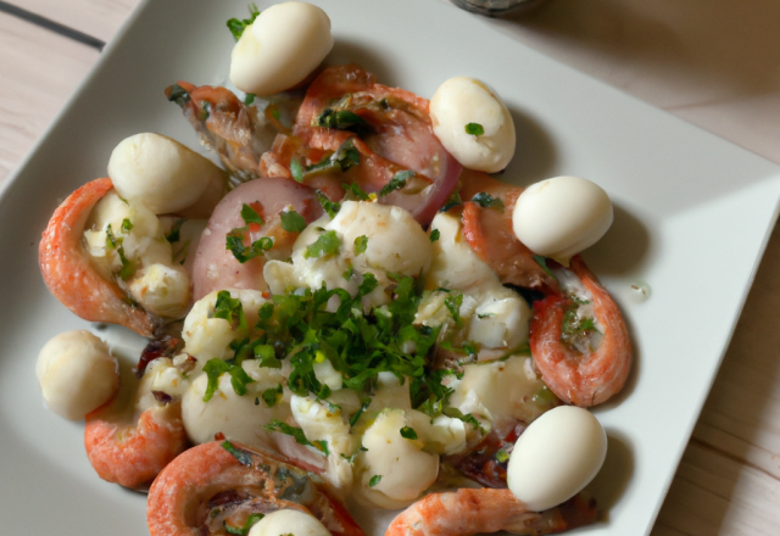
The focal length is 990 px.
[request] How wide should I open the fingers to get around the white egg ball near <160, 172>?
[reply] 2.3 centimetres
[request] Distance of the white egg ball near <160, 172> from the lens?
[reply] 30.4 centimetres
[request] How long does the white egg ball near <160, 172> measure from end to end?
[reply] 3.6 centimetres
